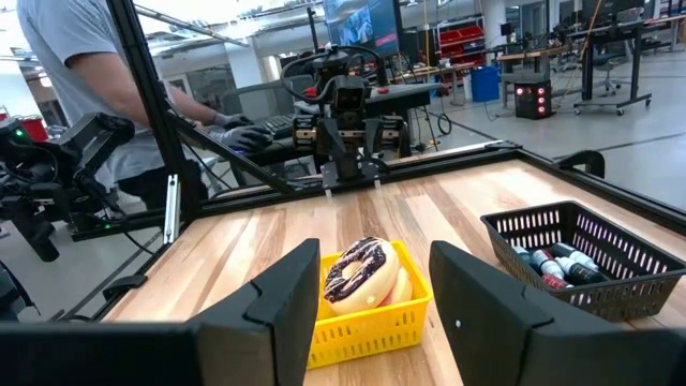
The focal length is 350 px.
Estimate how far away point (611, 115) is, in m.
3.860
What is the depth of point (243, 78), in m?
4.430
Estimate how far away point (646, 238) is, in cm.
40.3
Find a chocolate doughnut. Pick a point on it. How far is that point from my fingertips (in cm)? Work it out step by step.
Where the fingertips would meet: at (377, 253), depth ≈ 10.9 cm
Chocolate doughnut: at (360, 279), depth ≈ 30.5 cm
Forward = object depth − fingertip depth = 30.5 − 10.9 = 19.6 cm
Right of the fingertips ≈ 0.5 cm
Down from the fingertips ≈ 5.6 cm
Straight-line distance = √(forward² + right² + down²) = √(19.6² + 0.5² + 5.6²) = 20.4 cm
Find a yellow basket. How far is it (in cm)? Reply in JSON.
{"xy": [379, 330], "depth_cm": 30.1}
